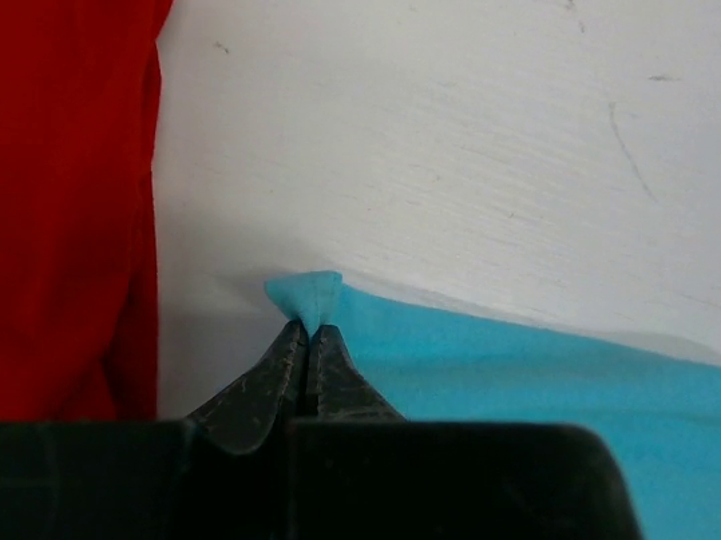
Could you estimate how far point (129,64) is from the camera?
(A) 3 inches
(B) 1 inch
(C) 5 inches
Answer: (C)
Which is at less depth: point (315,282) or point (700,157)?
(A) point (315,282)
(B) point (700,157)
Answer: (A)
ok so point (98,165) and point (142,235), which one is further away from the camera in this shot
(A) point (98,165)
(B) point (142,235)
Answer: (B)
How long would a straight line from point (129,64) to point (700,157) be?
(A) 4 inches
(B) 17 inches
(C) 8 inches
Answer: (C)
the depth at point (312,150)?
(A) 13 inches
(B) 7 inches
(C) 24 inches
Answer: (B)
Tell me how far into the scene point (313,274) sits, measured from the camera.
(A) 5 inches
(B) 3 inches
(C) 10 inches
(D) 7 inches
Answer: (D)
Give me the direct distance from point (313,274) to point (98,165).
(A) 1 inch
(B) 6 inches
(C) 3 inches
Answer: (C)
